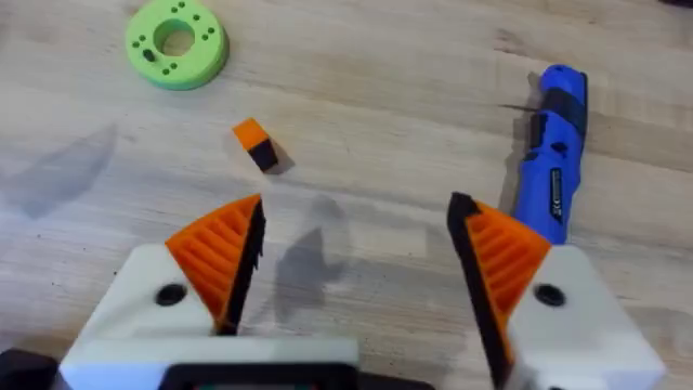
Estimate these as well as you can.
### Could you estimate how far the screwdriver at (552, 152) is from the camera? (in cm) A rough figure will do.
36

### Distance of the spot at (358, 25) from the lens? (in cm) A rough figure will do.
41

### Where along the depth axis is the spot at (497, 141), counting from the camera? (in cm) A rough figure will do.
40

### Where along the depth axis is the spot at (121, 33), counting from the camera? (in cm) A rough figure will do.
39

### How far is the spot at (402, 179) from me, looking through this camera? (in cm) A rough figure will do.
38

